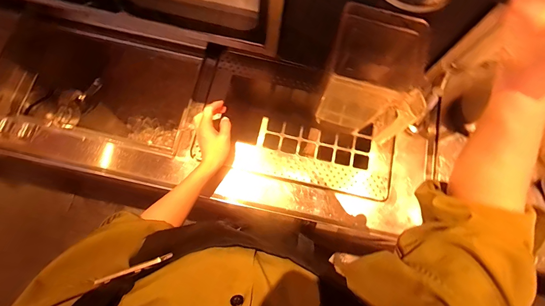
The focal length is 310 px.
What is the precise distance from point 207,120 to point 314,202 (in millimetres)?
269

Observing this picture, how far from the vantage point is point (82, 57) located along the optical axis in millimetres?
798

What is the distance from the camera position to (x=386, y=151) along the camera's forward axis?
679mm

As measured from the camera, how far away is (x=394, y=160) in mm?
685

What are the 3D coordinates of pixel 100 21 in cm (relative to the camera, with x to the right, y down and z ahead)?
(-45.0, -34.5, 80.9)

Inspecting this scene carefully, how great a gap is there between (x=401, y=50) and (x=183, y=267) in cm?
57.7

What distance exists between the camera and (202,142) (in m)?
0.575

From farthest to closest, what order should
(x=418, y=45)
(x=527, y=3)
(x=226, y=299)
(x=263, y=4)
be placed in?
(x=418, y=45) → (x=263, y=4) → (x=226, y=299) → (x=527, y=3)

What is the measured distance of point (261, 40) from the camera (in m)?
0.662

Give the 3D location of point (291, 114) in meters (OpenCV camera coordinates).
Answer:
(0.041, -0.085, 0.686)

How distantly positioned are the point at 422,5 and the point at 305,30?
1.031 feet

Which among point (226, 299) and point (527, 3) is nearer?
point (527, 3)

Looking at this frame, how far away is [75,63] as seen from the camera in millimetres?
793

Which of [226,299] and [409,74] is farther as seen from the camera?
[409,74]

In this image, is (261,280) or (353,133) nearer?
(261,280)

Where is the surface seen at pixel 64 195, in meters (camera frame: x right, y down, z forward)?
(-0.967, 0.197, 1.438)

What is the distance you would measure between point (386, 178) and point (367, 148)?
0.250 ft

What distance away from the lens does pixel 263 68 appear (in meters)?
0.728

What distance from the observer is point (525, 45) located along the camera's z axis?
20.6cm

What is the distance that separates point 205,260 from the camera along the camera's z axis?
294 mm

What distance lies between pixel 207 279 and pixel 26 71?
0.746 meters

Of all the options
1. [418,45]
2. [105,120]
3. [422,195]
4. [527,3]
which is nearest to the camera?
[527,3]

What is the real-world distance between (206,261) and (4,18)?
79.7 centimetres
